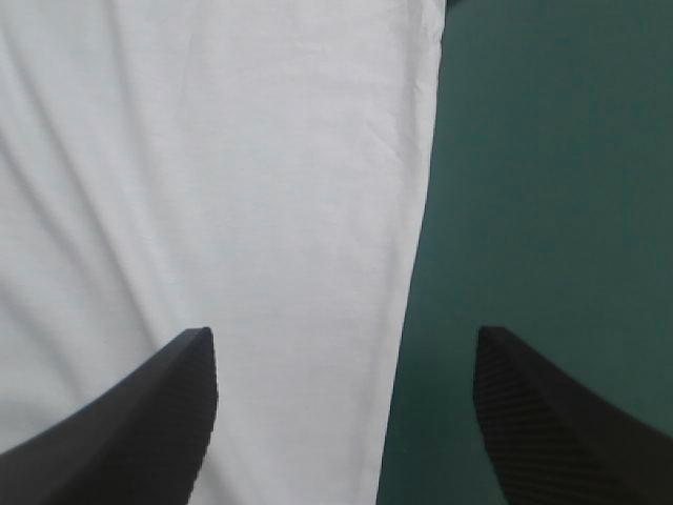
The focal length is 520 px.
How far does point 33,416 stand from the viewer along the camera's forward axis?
283mm

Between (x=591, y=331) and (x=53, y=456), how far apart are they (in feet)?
0.867

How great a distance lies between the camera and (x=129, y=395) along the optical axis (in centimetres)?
8.8

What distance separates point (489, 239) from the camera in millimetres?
288

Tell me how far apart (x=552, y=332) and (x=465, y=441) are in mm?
72

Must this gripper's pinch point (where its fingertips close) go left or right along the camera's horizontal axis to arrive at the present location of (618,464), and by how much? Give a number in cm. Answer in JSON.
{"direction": "right", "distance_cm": 3.5}

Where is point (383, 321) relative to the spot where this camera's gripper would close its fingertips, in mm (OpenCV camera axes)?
(25, 18, 159)

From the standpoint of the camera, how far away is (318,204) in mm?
297

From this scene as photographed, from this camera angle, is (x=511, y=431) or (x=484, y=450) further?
(x=484, y=450)

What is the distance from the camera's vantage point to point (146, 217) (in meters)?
0.302

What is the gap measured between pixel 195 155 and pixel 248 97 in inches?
1.87

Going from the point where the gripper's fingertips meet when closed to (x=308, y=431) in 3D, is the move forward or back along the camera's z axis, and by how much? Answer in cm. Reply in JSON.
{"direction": "forward", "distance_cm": 14.5}

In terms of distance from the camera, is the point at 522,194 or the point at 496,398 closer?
the point at 496,398

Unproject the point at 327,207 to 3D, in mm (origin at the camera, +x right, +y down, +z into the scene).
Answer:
(-5, -12, 296)

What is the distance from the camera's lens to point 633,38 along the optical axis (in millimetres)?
308

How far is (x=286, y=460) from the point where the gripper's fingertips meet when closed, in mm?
167

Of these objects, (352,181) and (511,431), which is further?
(352,181)

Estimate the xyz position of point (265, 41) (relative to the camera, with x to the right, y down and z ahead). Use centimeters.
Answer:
(-4.2, -11.3, 31.6)

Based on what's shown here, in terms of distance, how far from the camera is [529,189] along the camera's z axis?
0.292 m

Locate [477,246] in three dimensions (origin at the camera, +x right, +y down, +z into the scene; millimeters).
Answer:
(79, 10, 287)

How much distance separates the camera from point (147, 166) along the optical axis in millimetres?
308

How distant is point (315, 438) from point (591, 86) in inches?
9.81

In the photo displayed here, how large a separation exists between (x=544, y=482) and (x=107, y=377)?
257 millimetres

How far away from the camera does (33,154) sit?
1.027 ft

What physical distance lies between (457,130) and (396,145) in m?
0.037
